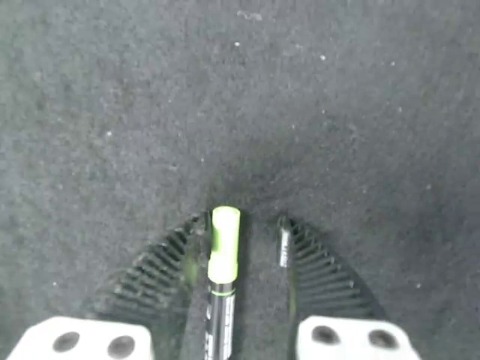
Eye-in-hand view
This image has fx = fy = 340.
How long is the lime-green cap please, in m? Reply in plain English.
It's about 0.027 metres long.
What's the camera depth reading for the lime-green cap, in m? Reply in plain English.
Approximately 0.117 metres.
